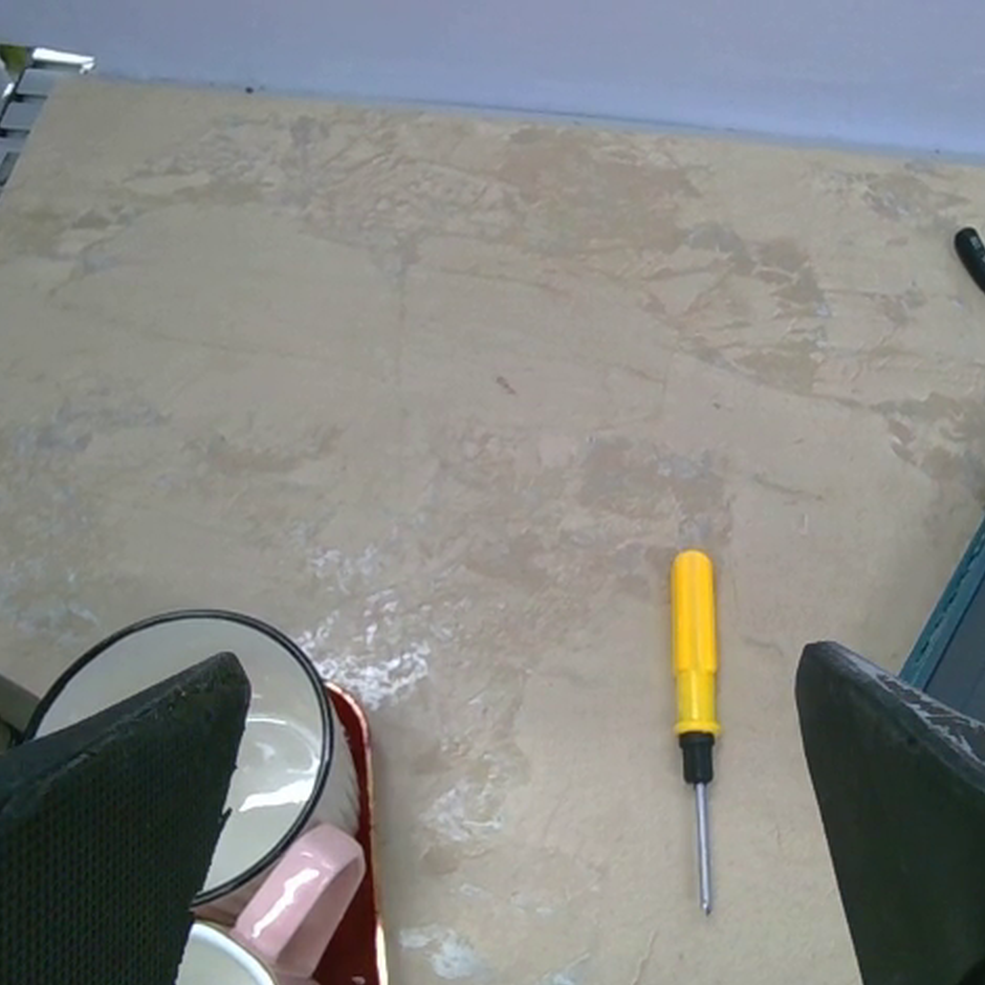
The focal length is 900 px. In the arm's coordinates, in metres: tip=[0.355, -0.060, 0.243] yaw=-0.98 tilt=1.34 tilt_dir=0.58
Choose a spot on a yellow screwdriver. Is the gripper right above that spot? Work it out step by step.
Yellow screwdriver: pixel (694, 581)
Where the gripper would land: (514, 861)
Gap right in the picture ≈ 0.072 m
Gap up in the picture ≈ 0.112 m
Picture right, in the arm's axes = (cos(yaw), sin(yaw)) = (cos(-0.98), sin(-0.98)) = (0.557, -0.830)
Picture up, in the arm's axes = (-sin(yaw), cos(yaw)) = (0.830, 0.557)
Move = gap right × picture right + gap up × picture up = 0.072 × (0.557, -0.830) + 0.112 × (0.830, 0.557) = (0.133, 0.003) m
Goal = tip + move = (0.355, -0.060) + (0.133, 0.003) = (0.488, -0.057) m
Distance to move = √(0.133² + 0.003²) = 0.133 m
Lined up (within 0.02 m)? 0.133 ≥ 0.02, so no
